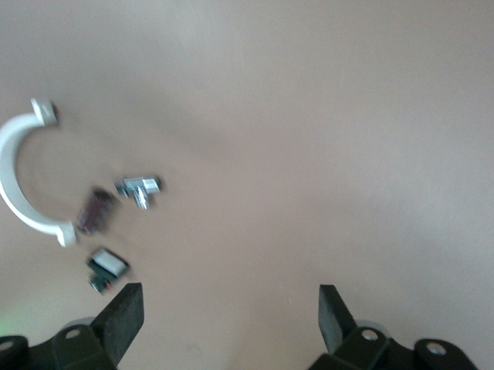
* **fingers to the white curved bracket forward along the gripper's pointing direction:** 24.3 cm.
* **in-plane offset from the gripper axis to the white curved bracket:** Left: 29.5 cm, up: 12.6 cm.
